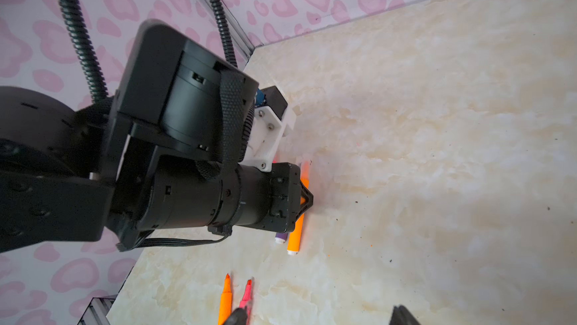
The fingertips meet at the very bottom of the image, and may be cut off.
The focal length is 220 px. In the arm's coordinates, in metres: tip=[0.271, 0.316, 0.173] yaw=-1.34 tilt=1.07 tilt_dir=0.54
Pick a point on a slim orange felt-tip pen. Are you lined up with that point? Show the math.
Slim orange felt-tip pen: pixel (227, 294)
Going straight down, the gripper lands at: (395, 324)
Offset right in the image ≈ -0.227 m
Offset up in the image ≈ 0.038 m
Image right, in the arm's axes = (cos(yaw), sin(yaw)) = (cos(-1.34), sin(-1.34)) = (0.229, -0.973)
Image up, in the arm's axes = (-sin(yaw), cos(yaw)) = (0.973, 0.229)
Move = offset right × image right + offset up × image up = -0.227 × (0.229, -0.973) + 0.038 × (0.973, 0.229) = (-0.015, 0.230) m
Goal = tip + move = (0.271, 0.316) + (-0.015, 0.230) = (0.256, 0.546) m
Distance to move = √((-0.015)² + 0.230²) = 0.230 m
Lined up (within 0.02 m)? 0.230 ≥ 0.02, so no
